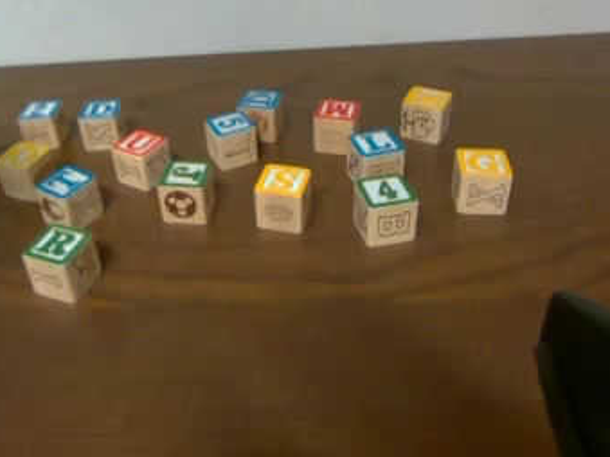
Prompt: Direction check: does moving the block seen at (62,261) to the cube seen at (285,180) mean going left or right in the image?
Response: right

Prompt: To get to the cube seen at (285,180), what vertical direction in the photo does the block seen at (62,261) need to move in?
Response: up

